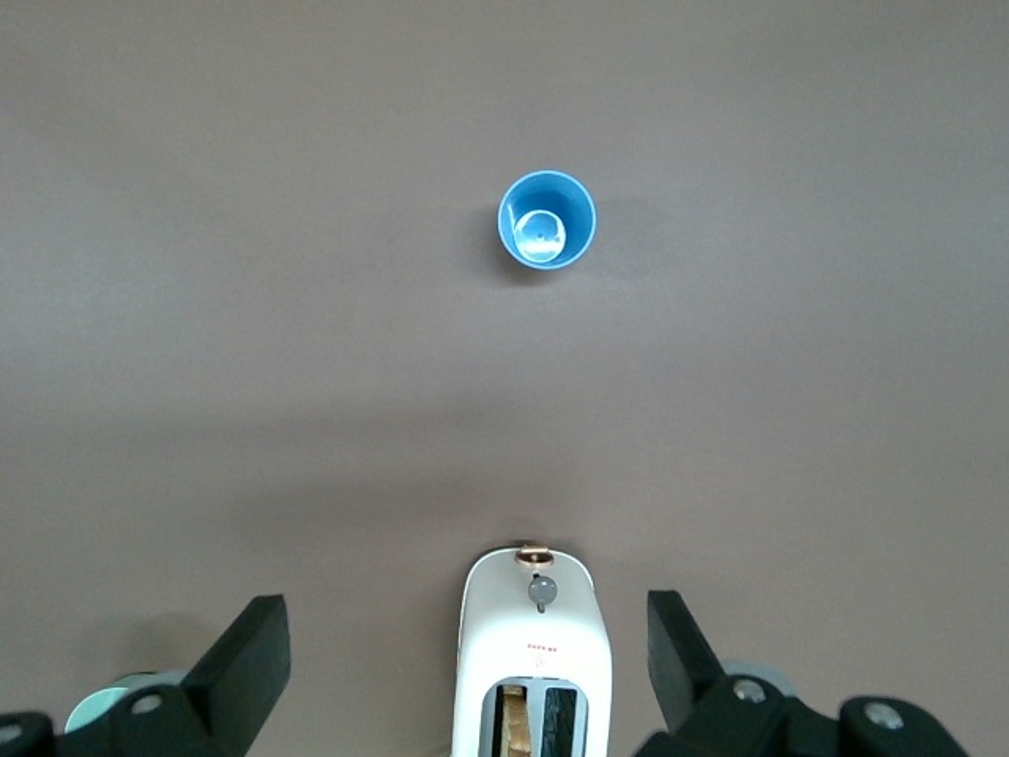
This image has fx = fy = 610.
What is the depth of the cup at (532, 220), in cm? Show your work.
Actual size ≈ 8.6 cm
Endpoints: (498, 220), (595, 220)
Size in the image = 595 − 498 = 97 px
Distance = focal length × actual size ÷ size in the image = 610 × 8.6 ÷ 97 = 54.1 cm
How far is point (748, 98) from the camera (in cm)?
60.6
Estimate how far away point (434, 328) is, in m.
0.631
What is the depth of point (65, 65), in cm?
60.3
